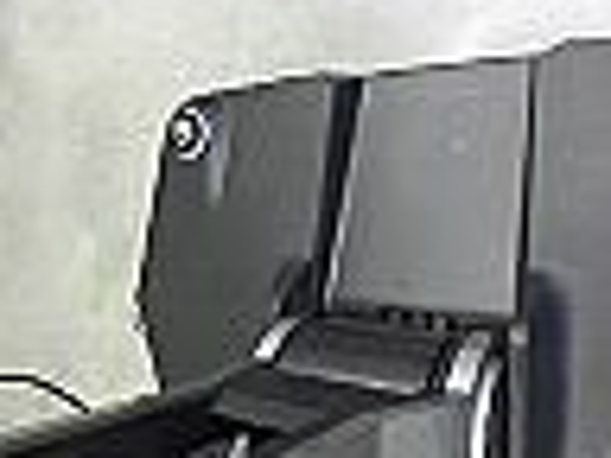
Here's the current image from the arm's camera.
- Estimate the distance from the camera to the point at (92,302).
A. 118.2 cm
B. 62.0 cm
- A. 118.2 cm
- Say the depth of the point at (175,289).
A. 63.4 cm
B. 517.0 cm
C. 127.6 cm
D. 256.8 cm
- A. 63.4 cm
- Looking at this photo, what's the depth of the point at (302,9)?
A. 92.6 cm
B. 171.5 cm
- A. 92.6 cm
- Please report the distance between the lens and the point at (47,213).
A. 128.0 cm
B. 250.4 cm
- A. 128.0 cm
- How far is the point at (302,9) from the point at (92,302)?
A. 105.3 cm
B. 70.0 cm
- B. 70.0 cm
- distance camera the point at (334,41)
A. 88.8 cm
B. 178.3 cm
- A. 88.8 cm
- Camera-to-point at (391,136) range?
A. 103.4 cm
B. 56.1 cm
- B. 56.1 cm
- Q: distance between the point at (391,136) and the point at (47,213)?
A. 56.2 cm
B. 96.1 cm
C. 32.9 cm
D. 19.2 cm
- B. 96.1 cm
